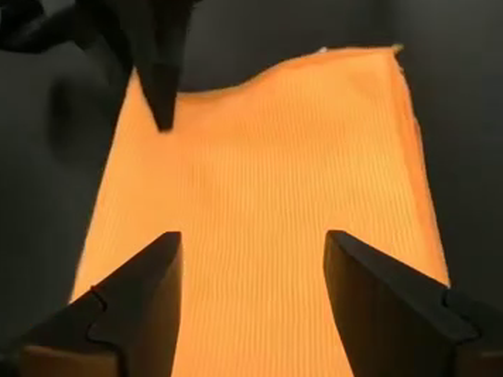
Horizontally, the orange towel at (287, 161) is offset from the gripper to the right.
